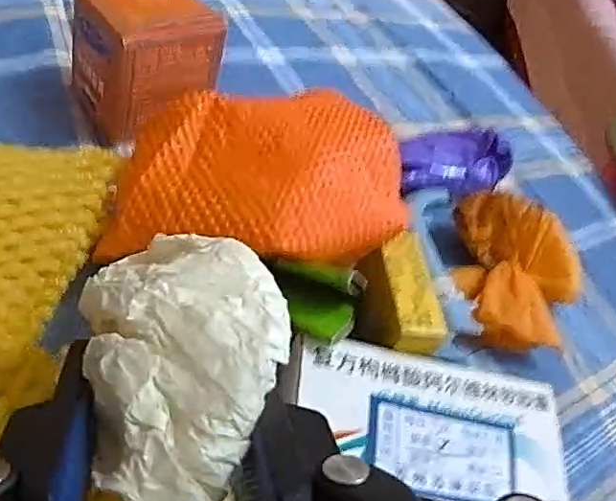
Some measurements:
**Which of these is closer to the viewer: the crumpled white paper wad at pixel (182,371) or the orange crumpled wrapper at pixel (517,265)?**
the crumpled white paper wad

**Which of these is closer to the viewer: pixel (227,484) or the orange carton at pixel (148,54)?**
pixel (227,484)

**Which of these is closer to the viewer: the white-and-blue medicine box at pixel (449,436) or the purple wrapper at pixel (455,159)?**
the white-and-blue medicine box

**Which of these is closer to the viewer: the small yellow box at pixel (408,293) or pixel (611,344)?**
the small yellow box at pixel (408,293)

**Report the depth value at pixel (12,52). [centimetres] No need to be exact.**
23 centimetres

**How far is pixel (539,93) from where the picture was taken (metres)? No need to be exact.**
1.29 metres

